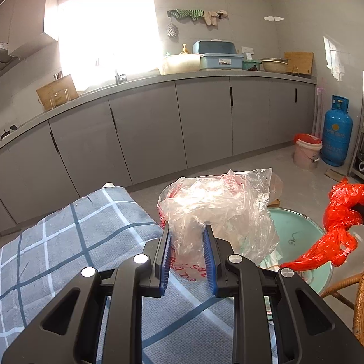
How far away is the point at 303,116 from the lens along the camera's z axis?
142.0cm

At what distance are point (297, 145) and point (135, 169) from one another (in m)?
1.284

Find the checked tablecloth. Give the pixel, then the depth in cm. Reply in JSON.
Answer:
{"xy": [60, 244], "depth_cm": 29.8}

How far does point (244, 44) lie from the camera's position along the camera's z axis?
1366mm

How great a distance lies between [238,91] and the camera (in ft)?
3.606

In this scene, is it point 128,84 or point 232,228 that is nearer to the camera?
point 232,228

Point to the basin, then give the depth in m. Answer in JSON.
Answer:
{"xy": [298, 232], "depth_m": 0.290}

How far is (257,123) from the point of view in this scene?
1288 millimetres

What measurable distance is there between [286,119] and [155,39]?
1.448m

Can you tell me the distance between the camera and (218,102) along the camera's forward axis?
1.108 meters

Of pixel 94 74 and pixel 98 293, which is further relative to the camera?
pixel 94 74

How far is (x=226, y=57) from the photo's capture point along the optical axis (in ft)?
3.714

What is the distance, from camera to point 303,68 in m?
1.235

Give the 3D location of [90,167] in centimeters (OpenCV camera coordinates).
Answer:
(-61.9, -9.4, 104.5)

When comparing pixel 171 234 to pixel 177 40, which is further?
pixel 177 40

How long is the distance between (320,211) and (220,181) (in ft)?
3.638

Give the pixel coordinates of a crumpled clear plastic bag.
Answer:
(220, 207)

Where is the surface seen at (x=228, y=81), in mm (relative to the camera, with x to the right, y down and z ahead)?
(321, -708, 1039)

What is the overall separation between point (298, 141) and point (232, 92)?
25.23 inches

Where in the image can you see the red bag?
(340, 218)

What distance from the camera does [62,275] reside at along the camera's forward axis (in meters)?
0.233
